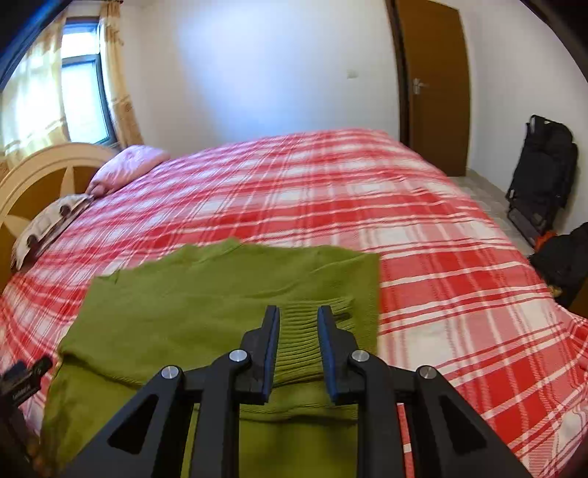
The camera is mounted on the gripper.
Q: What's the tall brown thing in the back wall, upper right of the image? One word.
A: Door
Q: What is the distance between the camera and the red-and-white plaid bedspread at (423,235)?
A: 27.7 centimeters
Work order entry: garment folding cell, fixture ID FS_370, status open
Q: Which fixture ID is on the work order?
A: The fixture ID is FS_370.
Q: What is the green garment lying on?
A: The green garment is lying on the bed.
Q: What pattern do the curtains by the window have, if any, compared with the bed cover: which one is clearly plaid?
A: The bed cover is the one that's clearly plaid.
